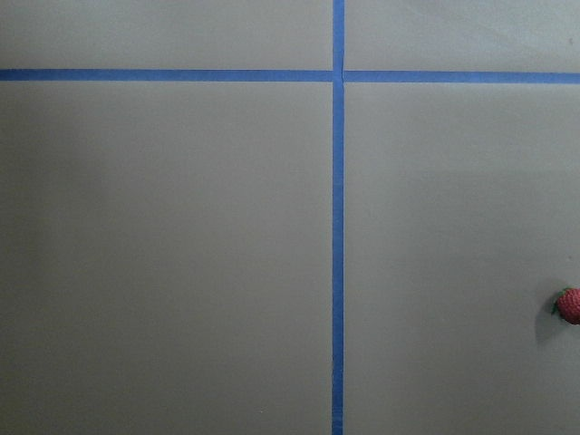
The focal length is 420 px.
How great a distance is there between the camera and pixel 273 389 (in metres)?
0.367

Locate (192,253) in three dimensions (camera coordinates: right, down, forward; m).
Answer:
(-0.084, 0.029, 0.363)

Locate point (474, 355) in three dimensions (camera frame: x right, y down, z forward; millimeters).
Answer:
(161, 119, 369)

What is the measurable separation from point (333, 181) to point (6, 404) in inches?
13.52

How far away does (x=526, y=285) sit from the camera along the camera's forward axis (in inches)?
14.50

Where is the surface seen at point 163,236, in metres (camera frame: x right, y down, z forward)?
(-0.109, 0.015, 0.362)

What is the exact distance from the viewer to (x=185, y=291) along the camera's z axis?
363 mm

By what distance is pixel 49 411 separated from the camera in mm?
364

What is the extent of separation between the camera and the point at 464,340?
1.209 feet

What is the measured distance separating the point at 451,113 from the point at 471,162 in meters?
0.045

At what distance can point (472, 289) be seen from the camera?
0.367m

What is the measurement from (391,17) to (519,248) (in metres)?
0.228

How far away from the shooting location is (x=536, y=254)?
368mm

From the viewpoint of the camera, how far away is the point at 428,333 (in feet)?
1.206

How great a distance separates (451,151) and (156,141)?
0.831 feet

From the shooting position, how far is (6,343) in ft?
1.186

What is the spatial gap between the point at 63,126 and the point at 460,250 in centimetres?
35.6

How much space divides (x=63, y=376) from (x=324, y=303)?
23.5cm
